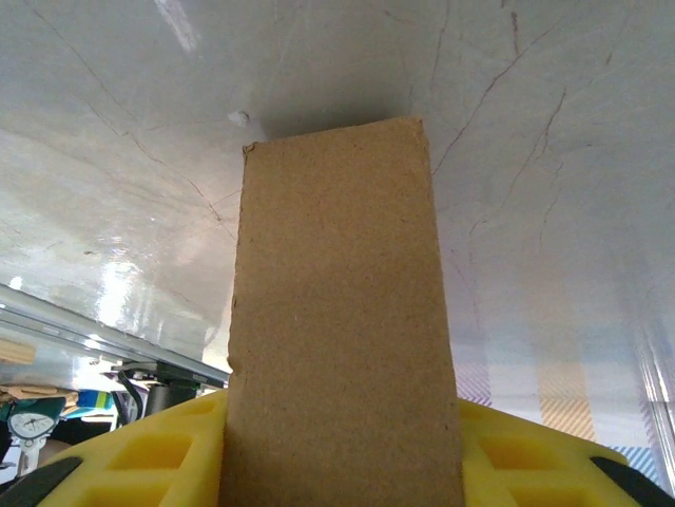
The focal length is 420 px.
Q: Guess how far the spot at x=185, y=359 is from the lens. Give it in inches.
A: 17.2in
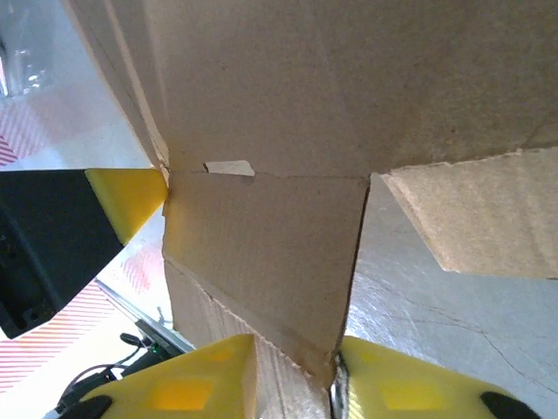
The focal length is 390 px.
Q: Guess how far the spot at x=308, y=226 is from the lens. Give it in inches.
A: 4.4in
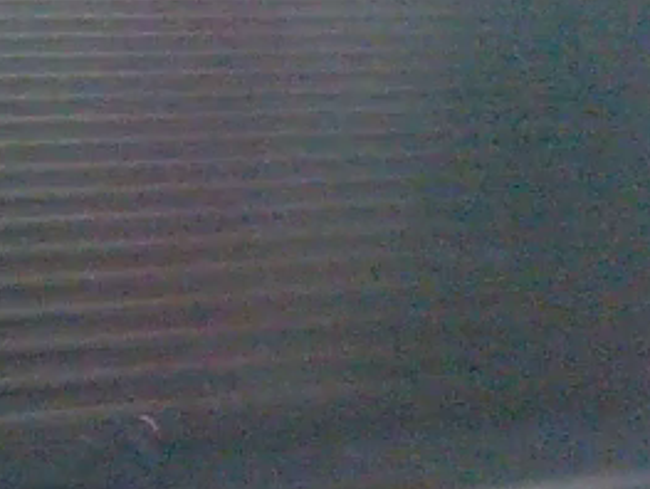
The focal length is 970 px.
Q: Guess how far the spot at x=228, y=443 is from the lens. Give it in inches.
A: 4.2in
